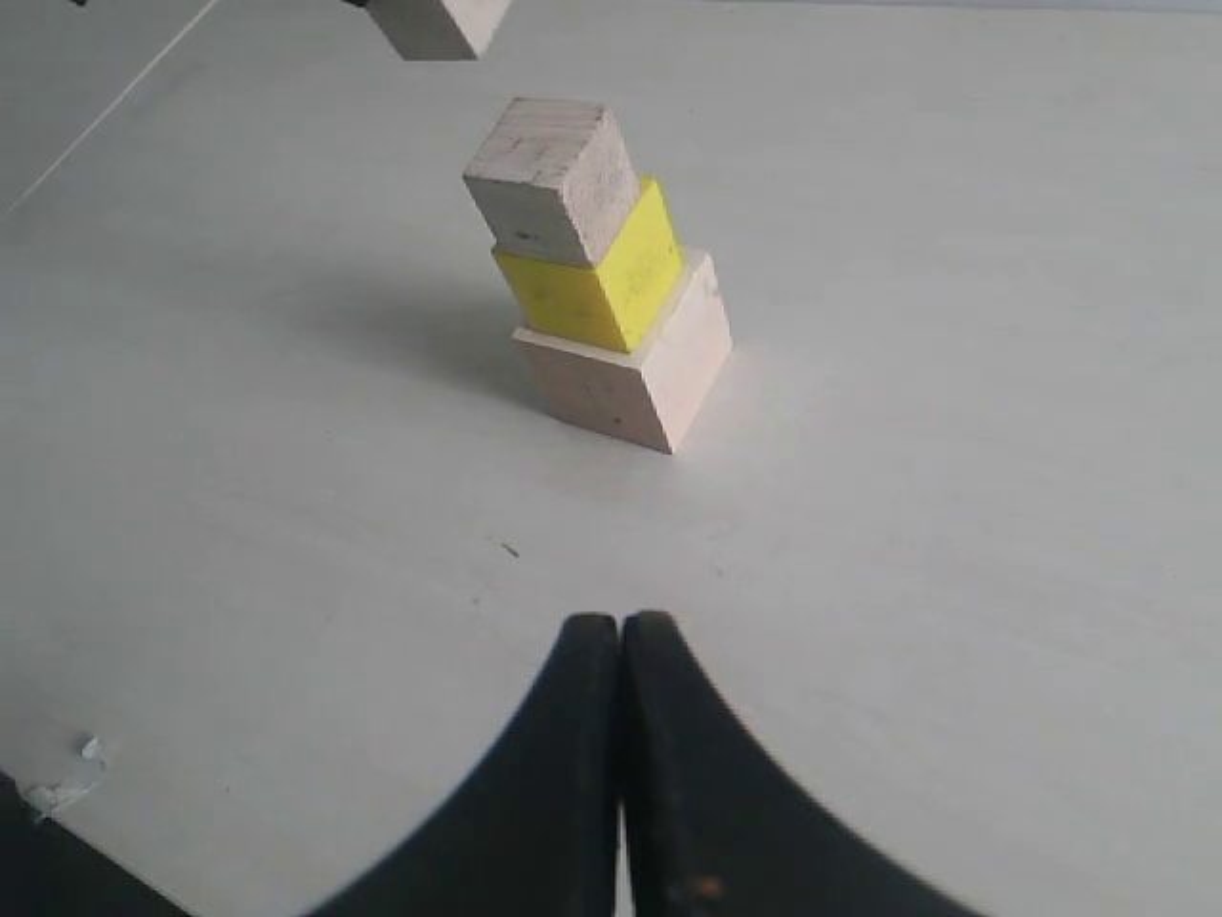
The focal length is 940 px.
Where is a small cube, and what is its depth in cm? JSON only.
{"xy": [554, 186], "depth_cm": 37.7}
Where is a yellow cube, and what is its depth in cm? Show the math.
Location: (604, 306)
Edges: (526, 317), (677, 246)
Span in the image = √((677 - 526)² + (317 - 246)²) = 167 px
Physical span ≈ 8.3 cm
Depth = focal length · physical span / span in the image = 940 · 8.3 / 167 = 46.7 cm
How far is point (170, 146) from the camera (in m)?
0.864
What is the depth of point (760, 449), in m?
0.509
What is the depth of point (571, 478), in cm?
53.2
